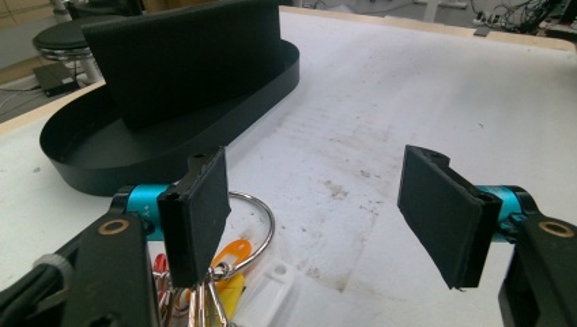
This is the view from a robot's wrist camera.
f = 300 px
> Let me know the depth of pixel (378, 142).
approx. 27.0 cm
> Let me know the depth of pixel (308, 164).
approx. 25.2 cm
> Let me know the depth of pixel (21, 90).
approx. 182.3 cm
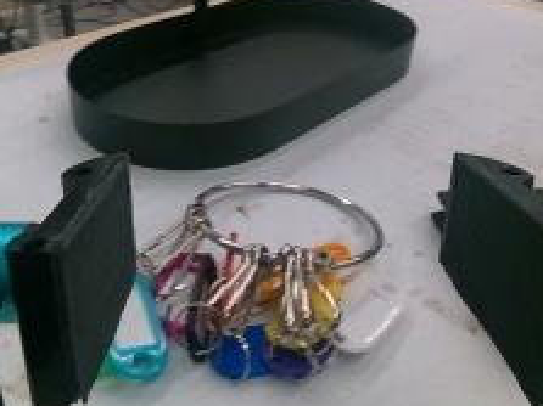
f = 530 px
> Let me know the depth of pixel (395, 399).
approx. 19.3 cm
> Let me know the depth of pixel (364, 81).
approx. 36.6 cm
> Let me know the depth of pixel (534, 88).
approx. 41.8 cm
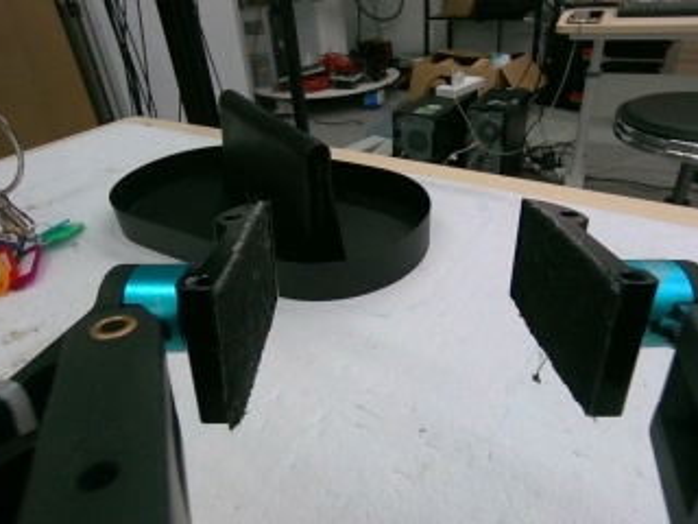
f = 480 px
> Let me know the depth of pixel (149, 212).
approx. 43.9 cm
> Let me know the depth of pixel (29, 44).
approx. 166.1 cm
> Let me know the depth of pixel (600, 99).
approx. 161.1 cm
